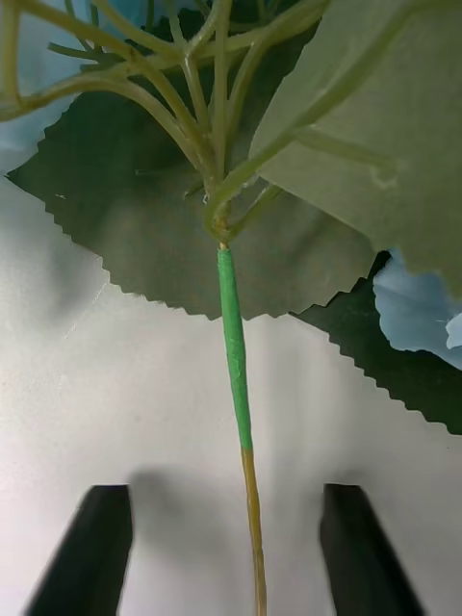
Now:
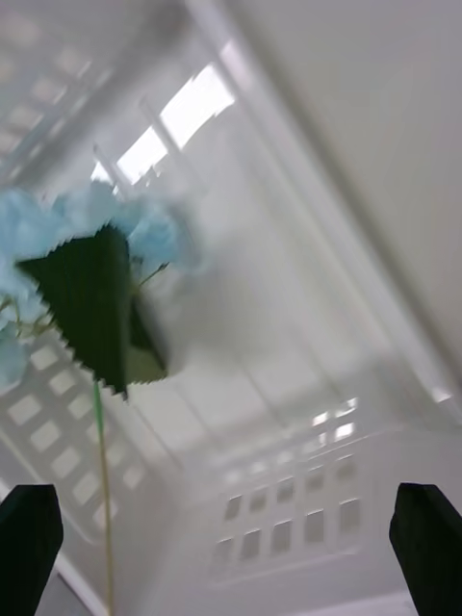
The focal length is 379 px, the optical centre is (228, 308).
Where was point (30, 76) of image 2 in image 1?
out of view
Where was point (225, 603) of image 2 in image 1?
out of view
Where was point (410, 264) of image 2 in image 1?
out of view
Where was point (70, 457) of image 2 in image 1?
out of view
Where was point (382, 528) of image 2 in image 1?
out of view
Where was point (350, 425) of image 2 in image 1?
out of view
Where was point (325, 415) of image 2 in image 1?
out of view
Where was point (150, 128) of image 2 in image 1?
out of view
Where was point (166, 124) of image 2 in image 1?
out of view
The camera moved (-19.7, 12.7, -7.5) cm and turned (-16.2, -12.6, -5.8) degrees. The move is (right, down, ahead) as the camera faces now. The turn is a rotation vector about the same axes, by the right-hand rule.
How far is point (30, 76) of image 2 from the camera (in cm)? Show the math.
In image 1: out of view, so can't triangulate
Depth ≈ 21.4 cm
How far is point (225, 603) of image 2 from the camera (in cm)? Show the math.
In image 1: out of view, so can't triangulate
Depth ≈ 23.2 cm
